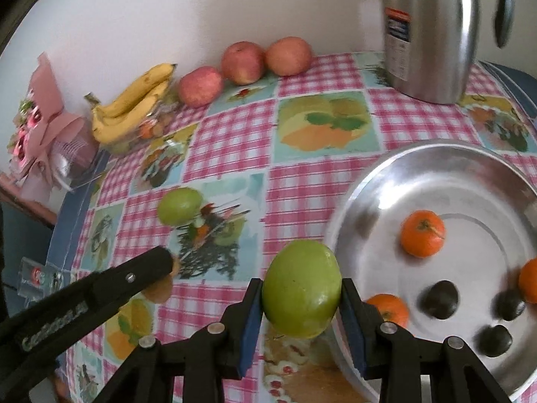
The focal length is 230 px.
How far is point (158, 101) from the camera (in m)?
0.294
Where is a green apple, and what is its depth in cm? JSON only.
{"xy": [302, 288], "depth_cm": 9.9}
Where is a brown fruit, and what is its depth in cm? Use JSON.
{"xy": [161, 288], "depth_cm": 12.0}
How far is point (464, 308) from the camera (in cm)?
14.4
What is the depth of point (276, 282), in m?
0.105
